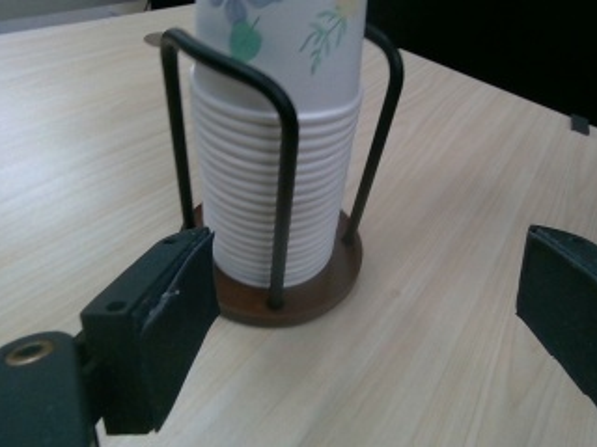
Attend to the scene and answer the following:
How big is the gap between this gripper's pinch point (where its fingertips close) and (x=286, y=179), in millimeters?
49

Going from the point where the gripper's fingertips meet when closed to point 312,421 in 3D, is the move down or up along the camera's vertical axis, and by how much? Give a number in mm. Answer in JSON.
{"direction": "down", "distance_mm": 80}

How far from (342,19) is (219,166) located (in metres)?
0.07

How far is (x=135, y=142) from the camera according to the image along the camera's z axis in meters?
0.31

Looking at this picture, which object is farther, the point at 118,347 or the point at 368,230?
the point at 368,230

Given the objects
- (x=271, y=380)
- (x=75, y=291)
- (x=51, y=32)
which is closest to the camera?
(x=271, y=380)

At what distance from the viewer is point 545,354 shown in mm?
218

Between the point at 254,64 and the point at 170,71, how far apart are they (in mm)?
47

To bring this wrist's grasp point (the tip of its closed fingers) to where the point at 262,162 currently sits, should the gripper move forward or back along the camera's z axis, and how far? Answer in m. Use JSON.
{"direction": "forward", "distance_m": 0.048}

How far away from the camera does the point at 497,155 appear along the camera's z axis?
0.38 m

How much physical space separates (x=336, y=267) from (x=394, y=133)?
202 mm

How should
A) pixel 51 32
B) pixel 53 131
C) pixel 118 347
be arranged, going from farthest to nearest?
pixel 51 32 > pixel 53 131 > pixel 118 347

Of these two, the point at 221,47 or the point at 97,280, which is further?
the point at 97,280

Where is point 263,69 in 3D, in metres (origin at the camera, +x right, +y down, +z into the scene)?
(-0.011, -0.052, 0.138)

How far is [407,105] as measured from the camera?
432mm

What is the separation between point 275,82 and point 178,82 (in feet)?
0.20

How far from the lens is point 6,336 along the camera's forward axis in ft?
0.63

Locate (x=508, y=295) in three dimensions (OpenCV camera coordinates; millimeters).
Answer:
(134, 46, 248)

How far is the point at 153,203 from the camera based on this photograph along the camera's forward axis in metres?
0.27

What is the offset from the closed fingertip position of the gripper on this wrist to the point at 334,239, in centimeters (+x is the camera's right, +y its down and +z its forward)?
(0.4, 0.2, 13.5)

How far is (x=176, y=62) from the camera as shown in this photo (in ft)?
0.54

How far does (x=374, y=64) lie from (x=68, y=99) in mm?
341

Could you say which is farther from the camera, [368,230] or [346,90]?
[368,230]

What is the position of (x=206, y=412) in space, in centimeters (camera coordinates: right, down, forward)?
(-3.9, 8.2, 17.7)

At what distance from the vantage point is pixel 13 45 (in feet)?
1.32

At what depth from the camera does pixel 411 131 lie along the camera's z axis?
0.39 metres

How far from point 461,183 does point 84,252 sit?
281 millimetres
